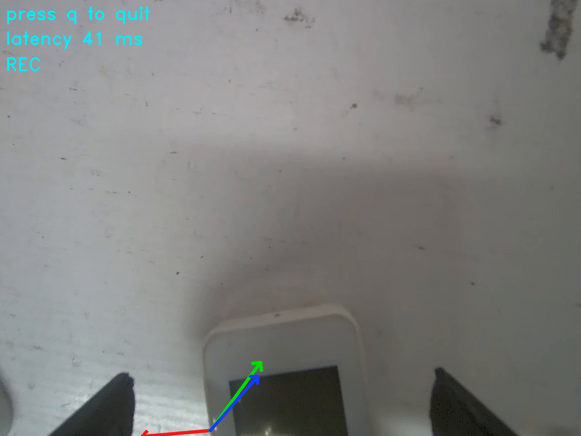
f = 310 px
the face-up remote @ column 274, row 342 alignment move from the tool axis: Left 0.2 cm, up 0.5 cm.
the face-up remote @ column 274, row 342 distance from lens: 10.3 cm.
